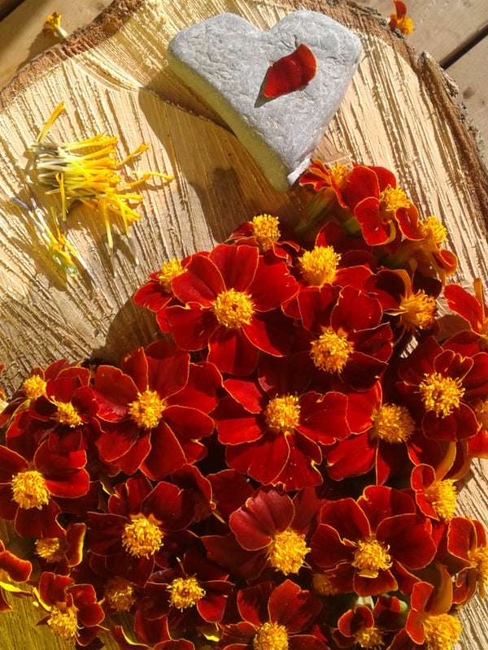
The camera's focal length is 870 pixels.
Query: How far away does the red petal on stone @ x=291, y=72 sit from the point where this was shot in millimetres?
Result: 272mm.
Query: How broad is the red petal on stone @ x=291, y=72 in millimetres?
Result: 12mm.
Query: What's the minimum gripper opening that fits around the dark red marigold flower @ x=155, y=409 in millimetres?
Result: 38mm.
Query: Planning a pinch grasp on the small yellow flower piece @ x=287, y=552: how wide is it in millimetres?
Result: 12mm.
Query: is the heart-shaped stone @ x=242, y=76 over 140mm wide
Result: Nope.
